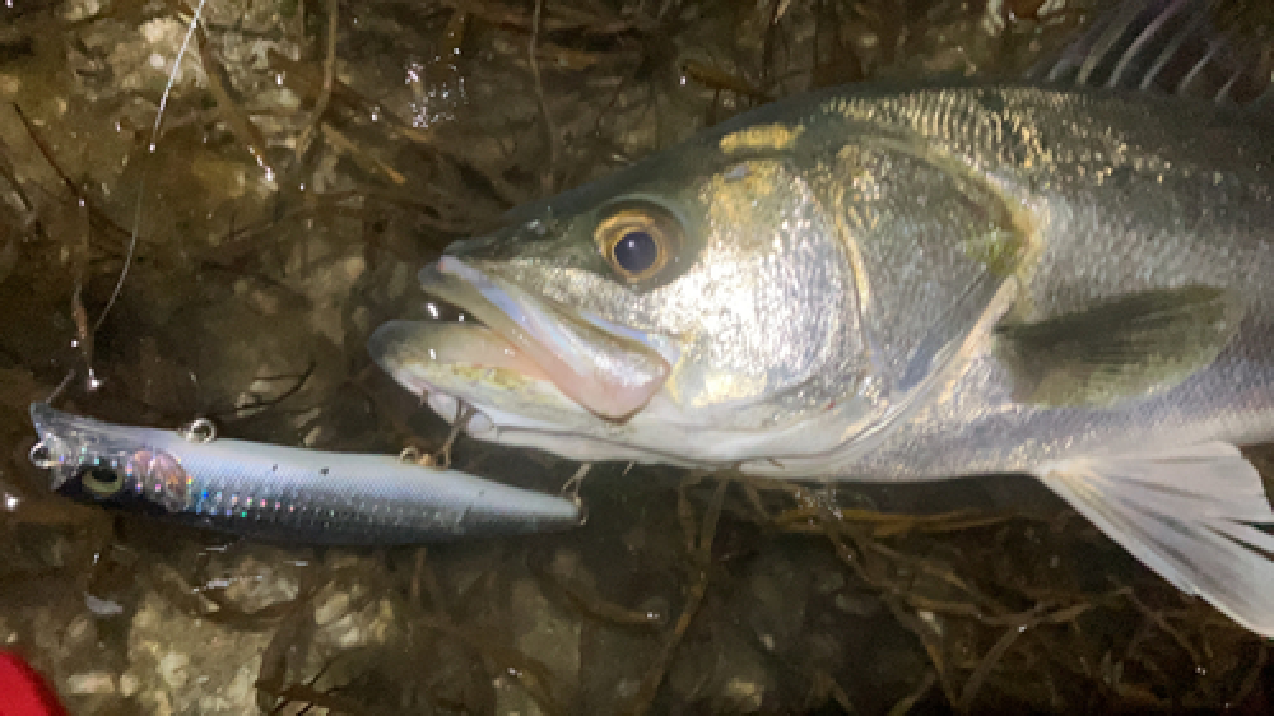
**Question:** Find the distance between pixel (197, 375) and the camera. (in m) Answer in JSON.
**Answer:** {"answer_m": 0.192}

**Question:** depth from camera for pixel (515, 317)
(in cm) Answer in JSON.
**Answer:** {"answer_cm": 13.2}

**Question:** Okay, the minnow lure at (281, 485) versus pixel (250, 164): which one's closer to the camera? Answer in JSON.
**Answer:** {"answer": "minnow lure at (281, 485)"}

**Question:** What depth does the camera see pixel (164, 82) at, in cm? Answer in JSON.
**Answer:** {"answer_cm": 20.0}

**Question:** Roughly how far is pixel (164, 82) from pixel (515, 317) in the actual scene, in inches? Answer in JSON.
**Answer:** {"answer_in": 5.8}

